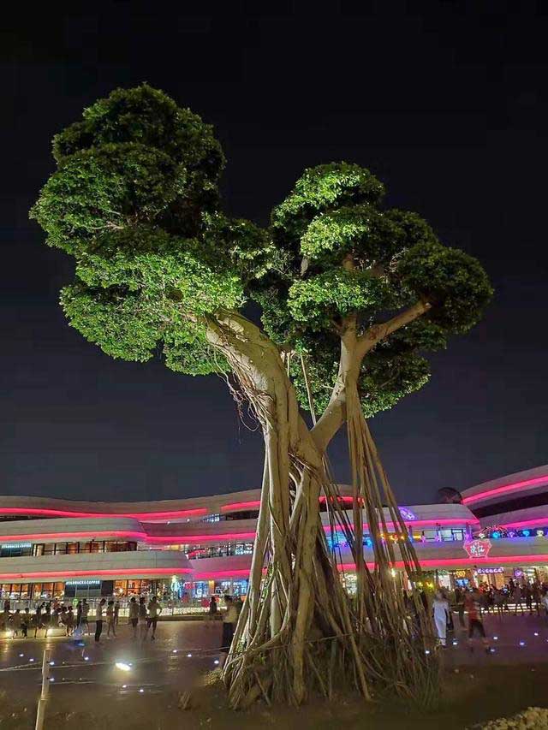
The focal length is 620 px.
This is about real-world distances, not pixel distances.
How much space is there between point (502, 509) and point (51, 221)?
46908 millimetres

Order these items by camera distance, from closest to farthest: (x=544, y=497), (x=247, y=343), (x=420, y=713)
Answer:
(x=420, y=713), (x=247, y=343), (x=544, y=497)

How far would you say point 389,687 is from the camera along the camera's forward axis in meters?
8.45

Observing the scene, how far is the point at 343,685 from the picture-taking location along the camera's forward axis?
8.45 metres

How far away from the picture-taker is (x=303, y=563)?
358 inches

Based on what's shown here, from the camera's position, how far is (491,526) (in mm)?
45594

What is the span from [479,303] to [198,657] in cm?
952

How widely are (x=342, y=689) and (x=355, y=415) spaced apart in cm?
415

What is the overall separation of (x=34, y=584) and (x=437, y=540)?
25.1 metres

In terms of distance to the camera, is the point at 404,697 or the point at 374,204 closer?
the point at 404,697

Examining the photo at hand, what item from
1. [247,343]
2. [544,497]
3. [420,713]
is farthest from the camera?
[544,497]

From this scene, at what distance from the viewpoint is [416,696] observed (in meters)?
8.24

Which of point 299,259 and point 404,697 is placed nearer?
point 404,697

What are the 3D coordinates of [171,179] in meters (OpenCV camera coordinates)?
(-1.58, -2.87, 9.53)

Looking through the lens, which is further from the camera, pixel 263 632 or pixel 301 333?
pixel 301 333

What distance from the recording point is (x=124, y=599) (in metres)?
35.1

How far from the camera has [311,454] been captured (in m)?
10.0

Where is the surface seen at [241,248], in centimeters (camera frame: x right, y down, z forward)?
(-52, -187, 991)

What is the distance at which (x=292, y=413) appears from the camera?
395 inches

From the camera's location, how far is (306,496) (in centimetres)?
974

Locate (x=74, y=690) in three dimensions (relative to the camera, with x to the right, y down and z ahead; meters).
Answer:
(-3.06, 5.00, 9.48)

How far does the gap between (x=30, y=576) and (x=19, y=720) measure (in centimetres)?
3234

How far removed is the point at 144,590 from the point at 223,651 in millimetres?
26151
